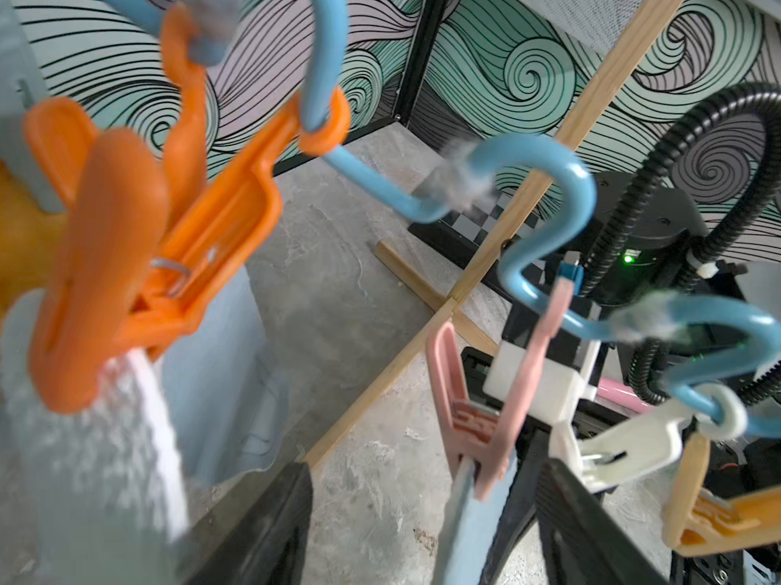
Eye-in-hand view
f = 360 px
Whether the orange clip at [131, 290] is to the gripper's right.
no

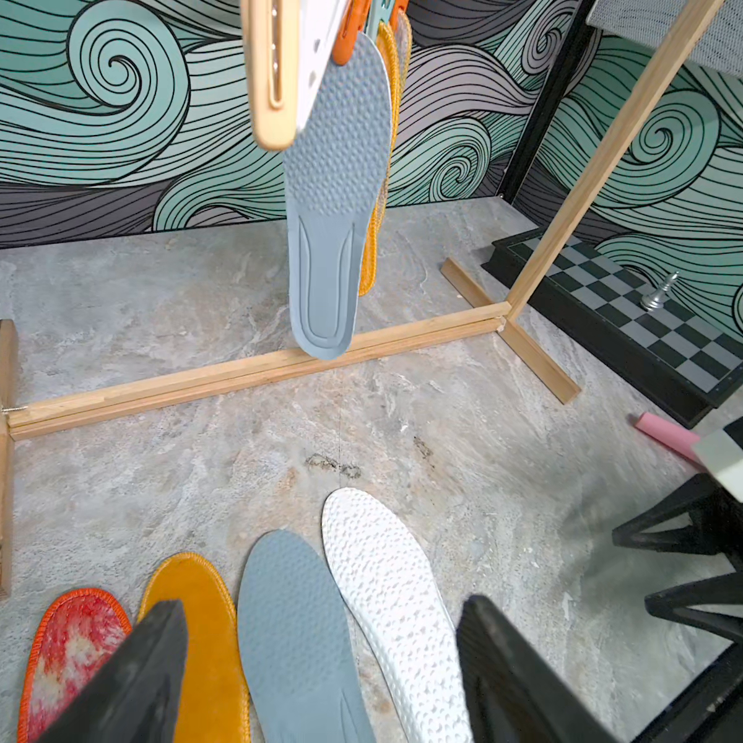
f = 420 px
Whether the grey-blue insole at [291, 615] is to the gripper's right.
no

